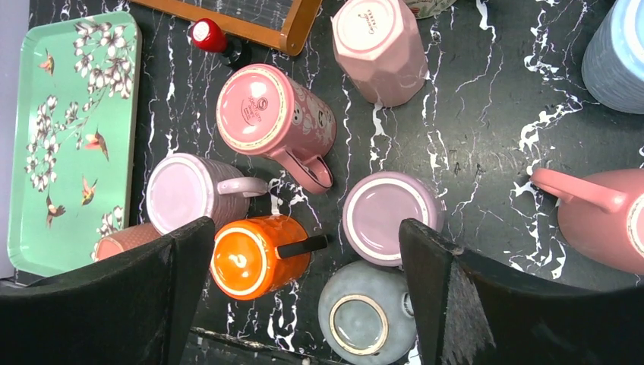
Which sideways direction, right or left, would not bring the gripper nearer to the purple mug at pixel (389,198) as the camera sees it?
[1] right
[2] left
2
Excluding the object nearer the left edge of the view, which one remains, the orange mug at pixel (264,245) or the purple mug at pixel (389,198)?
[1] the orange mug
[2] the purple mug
2
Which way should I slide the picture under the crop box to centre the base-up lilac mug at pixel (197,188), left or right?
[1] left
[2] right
2
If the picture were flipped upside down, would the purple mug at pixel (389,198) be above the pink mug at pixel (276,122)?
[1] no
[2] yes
2
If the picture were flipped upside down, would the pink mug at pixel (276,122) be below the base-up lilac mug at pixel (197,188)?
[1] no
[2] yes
2
